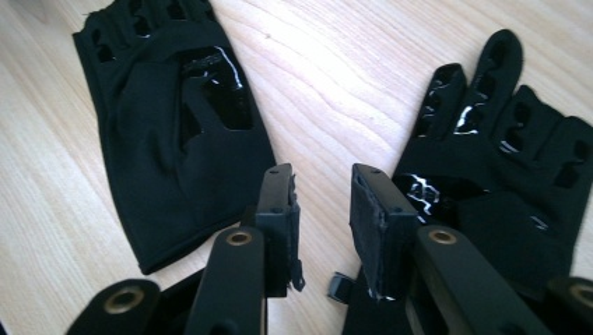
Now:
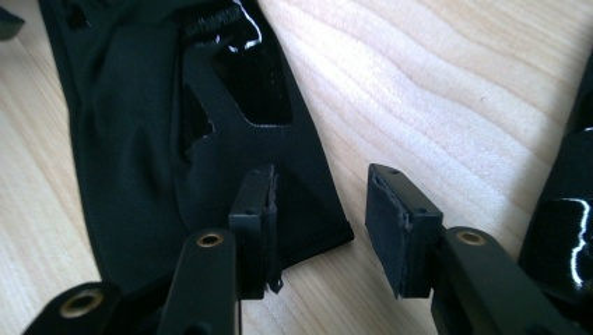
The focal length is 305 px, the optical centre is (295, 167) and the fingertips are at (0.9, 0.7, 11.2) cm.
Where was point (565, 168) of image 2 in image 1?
[406, 158]
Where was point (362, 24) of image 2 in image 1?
[300, 68]
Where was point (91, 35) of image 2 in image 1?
[117, 66]
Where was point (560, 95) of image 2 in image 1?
[412, 118]
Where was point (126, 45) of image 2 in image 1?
[143, 75]
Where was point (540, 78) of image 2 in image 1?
[403, 108]
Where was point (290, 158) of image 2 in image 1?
[252, 151]
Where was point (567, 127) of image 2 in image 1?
[411, 136]
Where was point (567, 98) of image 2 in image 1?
[414, 119]
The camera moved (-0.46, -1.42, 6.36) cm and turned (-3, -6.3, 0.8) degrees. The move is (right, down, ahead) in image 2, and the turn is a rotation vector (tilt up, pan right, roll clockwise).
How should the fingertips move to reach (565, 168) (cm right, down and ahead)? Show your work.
Same point in image 1: (406, 158)
Lens distortion: small
Corrected for the turn = (406, 158) rotated by (3, 6.3, -0.8) degrees = (446, 139)
Disparity in x = 446 − 565 = -119 px
Pixels from centre = 446 − 295 = 151 px
Depth = (focal length × move right − pixels from centre × move ahead) / disparity = (305 × (-0.46) − 151 × 6.36) / (-119) = (-140.3 − 960.36) / (-119) = -1100.66 / (-119) = 9.2 cm
Right of the camera = (x − centre x) × depth / focal length = (565 − 295) × 9.2 / 305 = 8.1 cm
Down from the camera = (y − centre y) × depth / focal length = (168 − 167) × 9.2 / 305 = 0.0 cm
Offset = (right, down, depth) − fingertips = (8.1, 0.0, 9.2) − (0.9, 0.7, 11.2) = (7.2, -0.7, -2.0) cm
Between the fingers? no
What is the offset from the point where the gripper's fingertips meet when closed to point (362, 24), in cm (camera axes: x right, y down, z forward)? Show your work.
Same point in image 1: (300, 68)
Lens distortion: small
Corrected for the turn = (300, 68) rotated by (3, 6.3, -0.8) degrees = (333, 49)
Disparity in x = 333 − 362 = -29 px
Pixels from centre = 333 − 295 = 38 px
Depth = (focal length × move right − pixels from centre × move ahead) / disparity = (305 × (-0.46) − 38 × 6.36) / (-29) = (-140.3 − 241.68) / (-29) = -381.98 / (-29) = 13.2 cm
Right of the camera = (x − centre x) × depth / focal length = (362 − 295) × 13.2 / 305 = 2.9 cm
Down from the camera = (y − centre y) × depth / focal length = (24 − 167) × 13.2 / 305 = -6.2 cm
Offset = (right, down, depth) − fingertips = (2.9, -6.2, 13.2) − (0.9, 0.7, 11.2) = (2.0, -6.9, 2.0) cm
Between the fingers? no
